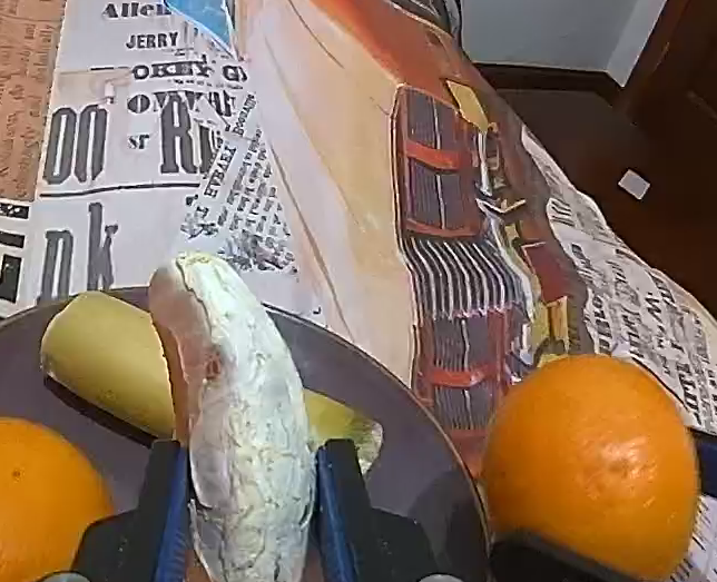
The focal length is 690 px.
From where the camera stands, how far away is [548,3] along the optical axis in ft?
5.844

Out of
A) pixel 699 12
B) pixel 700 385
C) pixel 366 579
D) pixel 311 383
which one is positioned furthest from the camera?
pixel 699 12

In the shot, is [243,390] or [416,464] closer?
[243,390]

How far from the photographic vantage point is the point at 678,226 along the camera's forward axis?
1.750 meters

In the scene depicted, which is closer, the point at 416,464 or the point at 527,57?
the point at 416,464

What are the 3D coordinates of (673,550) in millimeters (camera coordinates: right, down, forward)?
(77, 61, 143)

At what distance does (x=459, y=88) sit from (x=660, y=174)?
1.714 meters

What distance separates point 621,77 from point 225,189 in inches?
84.12

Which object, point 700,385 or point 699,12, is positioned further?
point 699,12

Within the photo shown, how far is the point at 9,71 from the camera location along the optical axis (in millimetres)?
328

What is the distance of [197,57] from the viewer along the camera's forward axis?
1.218 ft

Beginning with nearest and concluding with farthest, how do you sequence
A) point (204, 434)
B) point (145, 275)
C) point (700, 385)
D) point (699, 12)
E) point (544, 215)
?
1. point (204, 434)
2. point (145, 275)
3. point (700, 385)
4. point (544, 215)
5. point (699, 12)

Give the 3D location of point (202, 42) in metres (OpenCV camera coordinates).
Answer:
(-0.090, -0.148, 0.379)

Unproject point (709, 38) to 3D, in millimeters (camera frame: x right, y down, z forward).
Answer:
(1098, -752, 1795)

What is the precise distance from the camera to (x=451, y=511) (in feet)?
0.740

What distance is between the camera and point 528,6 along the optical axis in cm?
174.9

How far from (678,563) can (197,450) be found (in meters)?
0.121

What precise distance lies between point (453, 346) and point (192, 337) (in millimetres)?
194

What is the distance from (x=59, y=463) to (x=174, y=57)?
0.278m

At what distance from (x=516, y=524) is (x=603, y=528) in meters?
0.022

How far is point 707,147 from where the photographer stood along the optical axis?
74.83 inches

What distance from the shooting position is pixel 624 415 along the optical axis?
15.2 centimetres

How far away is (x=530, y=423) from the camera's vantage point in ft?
0.520
